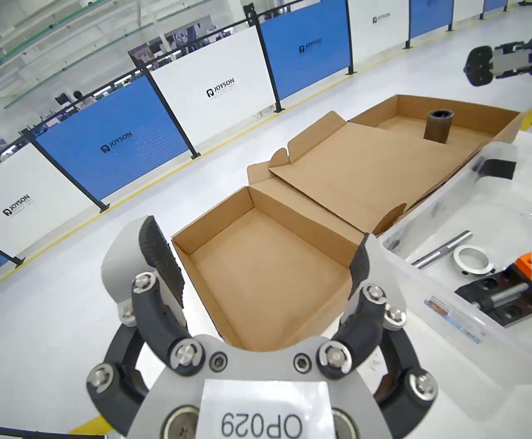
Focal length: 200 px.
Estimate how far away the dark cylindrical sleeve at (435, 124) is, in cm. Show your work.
Physical size ≈ 5.2 cm
Edges: (426, 122), (450, 128)
Apparent size = √((450 − 426)² + (128 − 122)²) = 25 px
Distance = focal length × physical size / apparent size = 200 × 5.2 / 25 = 41.6 cm
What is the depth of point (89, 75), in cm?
272.0
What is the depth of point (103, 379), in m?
0.061
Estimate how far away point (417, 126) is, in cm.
53.8
